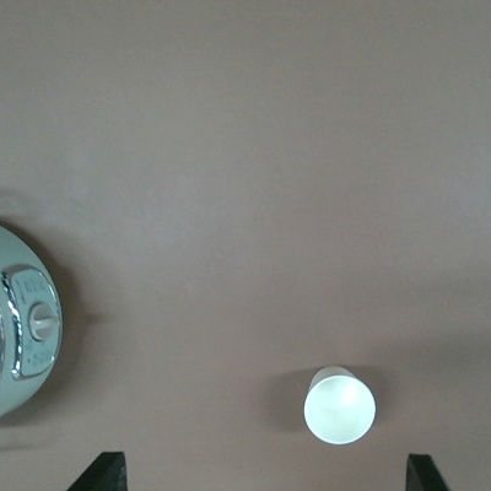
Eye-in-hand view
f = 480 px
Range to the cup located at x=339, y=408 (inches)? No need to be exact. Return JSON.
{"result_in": 20}

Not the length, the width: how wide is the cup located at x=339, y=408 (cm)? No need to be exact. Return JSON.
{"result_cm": 8}

